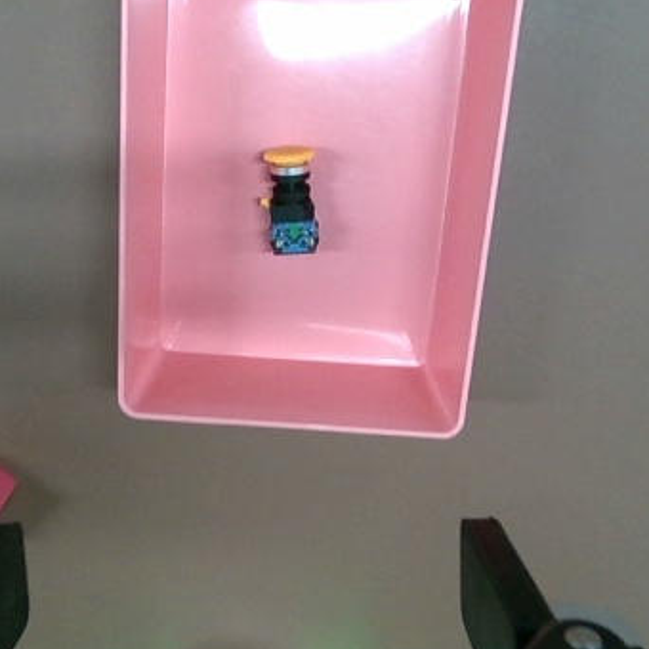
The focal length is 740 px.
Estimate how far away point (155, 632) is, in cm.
68.5
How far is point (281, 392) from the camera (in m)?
0.558
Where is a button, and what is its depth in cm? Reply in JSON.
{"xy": [289, 199], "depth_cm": 54.2}
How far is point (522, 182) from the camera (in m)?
0.569
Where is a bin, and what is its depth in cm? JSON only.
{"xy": [491, 184], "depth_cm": 47.3}
